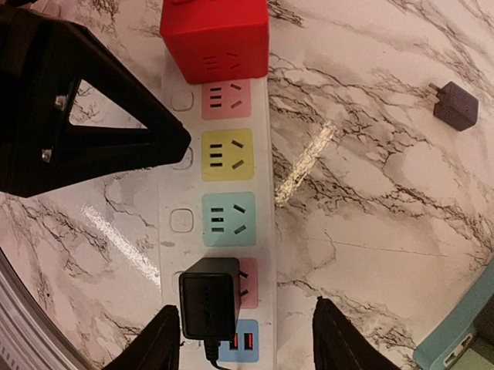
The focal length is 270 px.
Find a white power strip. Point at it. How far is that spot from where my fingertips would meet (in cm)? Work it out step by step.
Where the fingertips would meet: at (243, 317), depth ≈ 9.4 cm
White power strip: at (217, 202), depth ≈ 16.9 cm
Ahead = object depth - fingertip depth = 16.9 - 9.4 = 7.5 cm
Right of the fingertips ≈ -1.6 cm
Down from the fingertips ≈ -3.9 cm
Straight-line distance = √(ahead² + right² + down²) = √(7.5² + (-1.6)² + (-3.9)²) = 8.6 cm
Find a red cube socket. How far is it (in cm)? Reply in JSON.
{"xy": [217, 38], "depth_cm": 12.9}
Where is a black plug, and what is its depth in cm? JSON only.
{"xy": [457, 108], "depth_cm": 16.2}
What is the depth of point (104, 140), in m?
0.119
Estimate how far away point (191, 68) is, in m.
0.157
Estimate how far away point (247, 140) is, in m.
0.172
